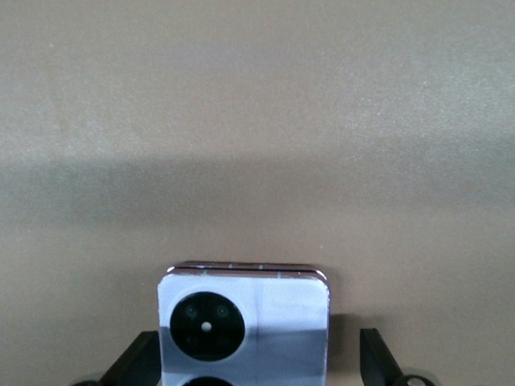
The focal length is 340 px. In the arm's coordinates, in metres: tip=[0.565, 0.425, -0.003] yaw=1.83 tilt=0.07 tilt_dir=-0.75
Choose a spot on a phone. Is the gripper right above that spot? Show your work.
Phone: pixel (244, 338)
Going straight down, the gripper lands at: (260, 335)
Offset right in the image ~ -0.005 m
Offset up in the image ~ 0.010 m
Image right, in the arm's axes = (cos(yaw), sin(yaw)) = (cos(1.83), sin(1.83)) = (-0.256, 0.967)
Image up, in the arm's axes = (-sin(yaw), cos(yaw)) = (-0.967, -0.256)
Move = offset right * image right + offset up * image up = -0.005 * (-0.256, 0.967) + 0.010 * (-0.967, -0.256) = (-0.008, -0.007) m
Goal = tip + move = (0.565, 0.425) + (-0.008, -0.007) = (0.557, 0.418) m
Length of the move = sqrt((-0.008)**2 + (-0.007)**2) = 0.011 m
Lined up (within 0.02 m)? 0.011 < 0.02, so yes
